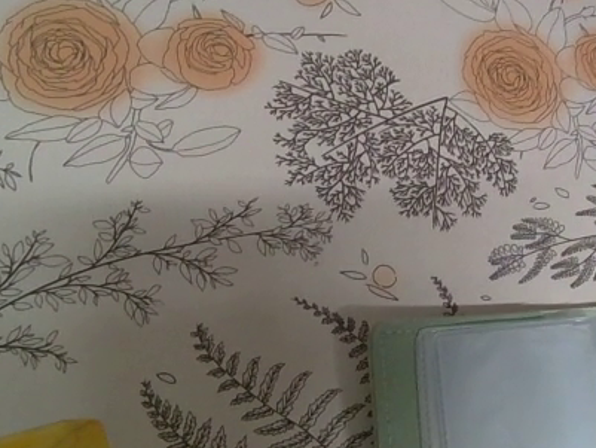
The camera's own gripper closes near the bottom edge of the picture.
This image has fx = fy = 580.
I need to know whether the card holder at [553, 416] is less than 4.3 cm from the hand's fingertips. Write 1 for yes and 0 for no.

0

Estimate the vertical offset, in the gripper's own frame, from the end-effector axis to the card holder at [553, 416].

down: 5.3 cm

